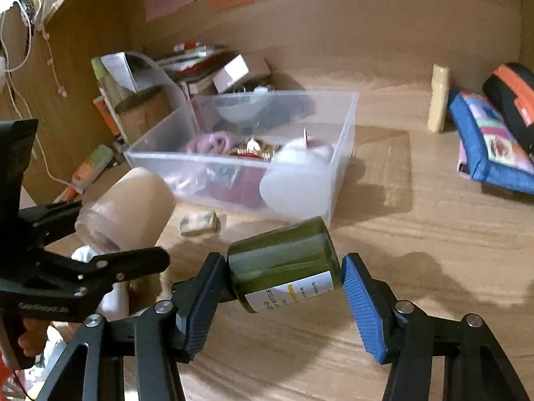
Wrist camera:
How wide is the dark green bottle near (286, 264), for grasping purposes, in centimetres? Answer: 5.1
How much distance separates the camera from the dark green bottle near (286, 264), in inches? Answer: 4.3
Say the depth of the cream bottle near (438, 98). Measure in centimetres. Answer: 27.7
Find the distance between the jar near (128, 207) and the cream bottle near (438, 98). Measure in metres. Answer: 0.375
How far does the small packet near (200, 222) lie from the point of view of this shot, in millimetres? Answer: 249
